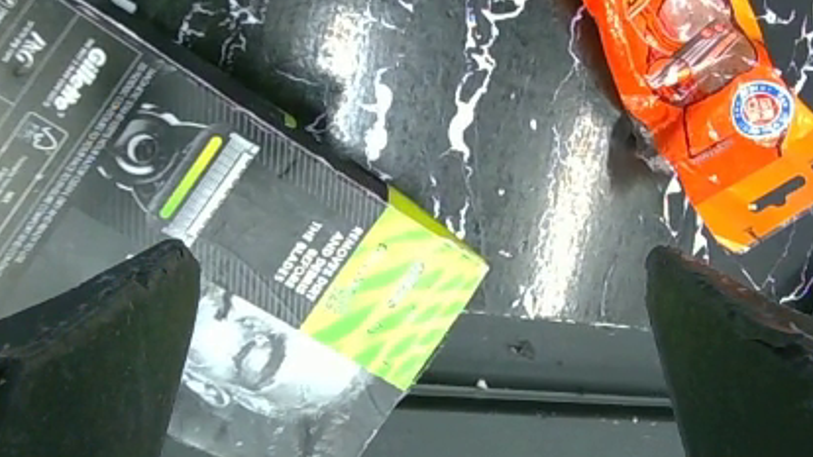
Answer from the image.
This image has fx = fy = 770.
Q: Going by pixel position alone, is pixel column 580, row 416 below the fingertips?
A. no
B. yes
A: B.
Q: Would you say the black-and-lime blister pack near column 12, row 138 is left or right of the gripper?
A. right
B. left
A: B.
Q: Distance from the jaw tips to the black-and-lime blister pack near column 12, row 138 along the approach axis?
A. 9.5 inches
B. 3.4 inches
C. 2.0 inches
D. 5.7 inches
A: C.
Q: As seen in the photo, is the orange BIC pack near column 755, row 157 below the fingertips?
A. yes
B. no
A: B.
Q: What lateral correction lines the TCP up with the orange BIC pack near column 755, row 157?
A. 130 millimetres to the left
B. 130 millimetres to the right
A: B.
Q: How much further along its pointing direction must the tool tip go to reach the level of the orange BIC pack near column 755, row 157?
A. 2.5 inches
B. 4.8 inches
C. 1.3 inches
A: B.
